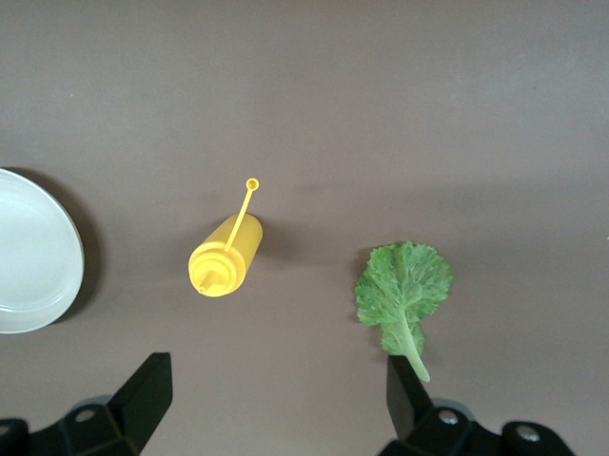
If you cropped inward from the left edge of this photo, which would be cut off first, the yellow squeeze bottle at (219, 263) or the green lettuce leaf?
The yellow squeeze bottle.

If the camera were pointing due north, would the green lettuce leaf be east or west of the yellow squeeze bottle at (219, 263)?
East.

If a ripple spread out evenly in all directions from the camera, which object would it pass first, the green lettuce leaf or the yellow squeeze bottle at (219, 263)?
The yellow squeeze bottle.

